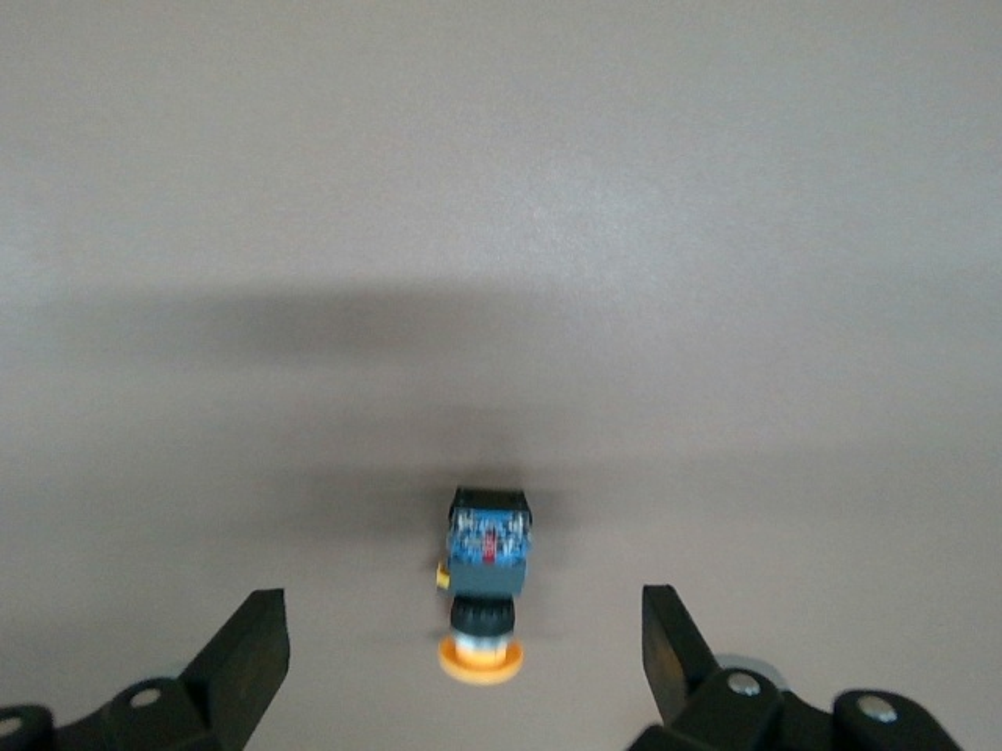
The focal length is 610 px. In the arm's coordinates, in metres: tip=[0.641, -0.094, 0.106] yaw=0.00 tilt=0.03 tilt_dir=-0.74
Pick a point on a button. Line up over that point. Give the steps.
Button: at (487, 589)
Where the gripper would land: (472, 478)
Gap right in the picture ≈ 0.006 m
Gap up in the picture ≈ -0.040 m
Picture right, in the arm's axes = (cos(yaw), sin(yaw)) = (cos(0.00), sin(0.00)) = (1.000, 0.000)
Picture up, in the arm's axes = (-sin(yaw), cos(yaw)) = (0.000, 1.000)
Move = gap right * picture right + gap up * picture up = 0.006 * (1.000, 0.000) + (-0.040) * (0.000, 1.000) = (0.006, -0.040) m
Goal = tip + move = (0.641, -0.094) + (0.006, -0.040) = (0.647, -0.134) m
Distance to move = sqrt(0.006^2 + (-0.040)^2) = 0.040 m
Lined up before moving (within 0.02 m)? 0.040 >= 0.02, so no
